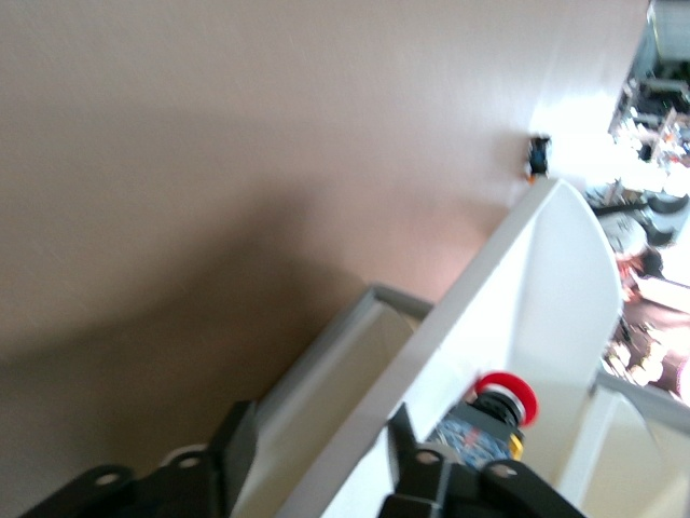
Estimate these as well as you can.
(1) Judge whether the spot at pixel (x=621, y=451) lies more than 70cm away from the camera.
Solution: Nope
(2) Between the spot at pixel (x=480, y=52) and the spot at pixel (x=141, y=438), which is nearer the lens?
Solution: The spot at pixel (x=141, y=438)
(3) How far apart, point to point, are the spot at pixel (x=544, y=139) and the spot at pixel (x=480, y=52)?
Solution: 33.1cm
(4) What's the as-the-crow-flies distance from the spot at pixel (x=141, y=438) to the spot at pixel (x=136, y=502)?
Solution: 18.2cm
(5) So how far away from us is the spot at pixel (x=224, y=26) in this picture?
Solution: 21.5cm
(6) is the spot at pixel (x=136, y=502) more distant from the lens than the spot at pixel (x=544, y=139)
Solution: Nope
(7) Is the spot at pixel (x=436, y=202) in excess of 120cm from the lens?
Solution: Nope
